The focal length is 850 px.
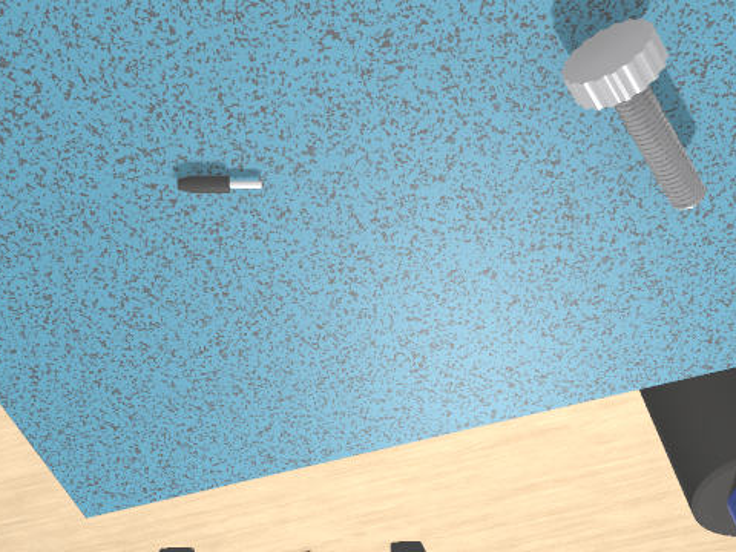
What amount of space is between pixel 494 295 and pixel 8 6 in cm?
31.0

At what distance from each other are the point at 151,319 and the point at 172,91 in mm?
153

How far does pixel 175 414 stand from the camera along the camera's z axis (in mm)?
571

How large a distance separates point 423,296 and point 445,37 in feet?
0.533

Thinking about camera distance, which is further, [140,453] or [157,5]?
[140,453]

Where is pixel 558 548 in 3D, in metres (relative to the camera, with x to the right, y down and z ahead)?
(0.437, 0.622, 1.937)

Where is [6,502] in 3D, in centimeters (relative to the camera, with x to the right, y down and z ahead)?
(-76.1, 47.7, 178.9)

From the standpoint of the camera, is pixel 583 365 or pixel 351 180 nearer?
pixel 351 180

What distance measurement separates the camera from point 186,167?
46.6 cm

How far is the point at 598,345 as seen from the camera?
1.799ft

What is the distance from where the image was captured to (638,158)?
1.547 ft

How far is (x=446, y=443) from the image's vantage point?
173.2 cm

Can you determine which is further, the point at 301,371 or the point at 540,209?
the point at 301,371

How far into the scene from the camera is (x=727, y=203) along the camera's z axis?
0.490 metres

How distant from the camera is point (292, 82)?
1.442ft

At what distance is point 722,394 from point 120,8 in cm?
49.8

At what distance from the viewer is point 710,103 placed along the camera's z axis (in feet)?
1.489
